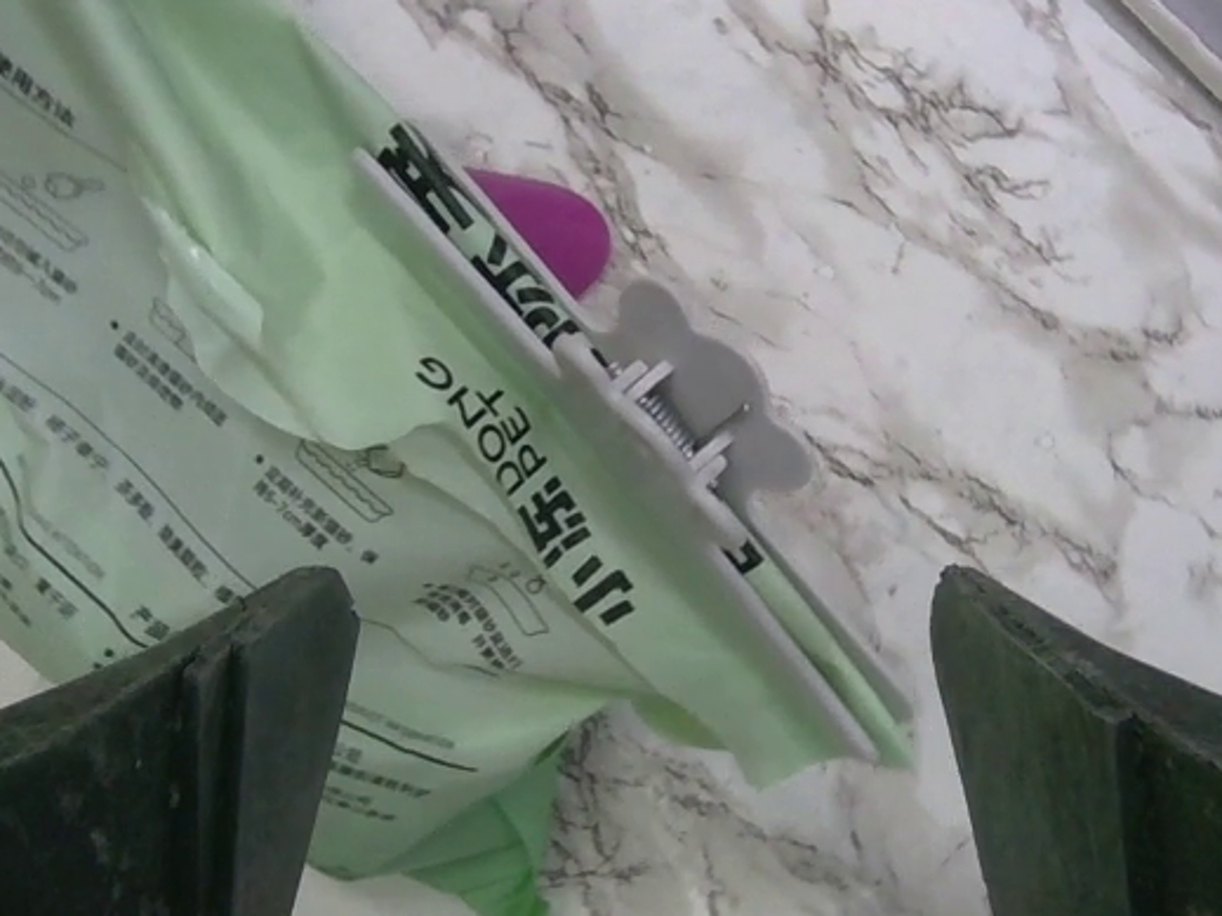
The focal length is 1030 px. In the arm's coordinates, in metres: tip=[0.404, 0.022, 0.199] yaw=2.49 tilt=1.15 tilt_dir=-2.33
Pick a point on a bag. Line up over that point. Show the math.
Bag: at (241, 361)
Where the gripper would land: (578, 636)
Offset right in the picture ≈ -0.067 m
Offset up in the picture ≈ 0.048 m
Picture right, in the arm's axes = (cos(yaw), sin(yaw)) = (cos(2.49), sin(2.49)) = (-0.795, 0.606)
Picture up, in the arm's axes = (-sin(yaw), cos(yaw)) = (-0.606, -0.795)
Move = offset right × picture right + offset up × picture up = -0.067 × (-0.795, 0.606) + 0.048 × (-0.606, -0.795) = (0.024, -0.079) m
Goal = tip + move = (0.404, 0.022) + (0.024, -0.079) = (0.428, -0.057) m
Length of the move = √(0.024² + (-0.079)²) = 0.083 m
Lined up already (within 0.02 m)? 0.083 ≥ 0.02, so no
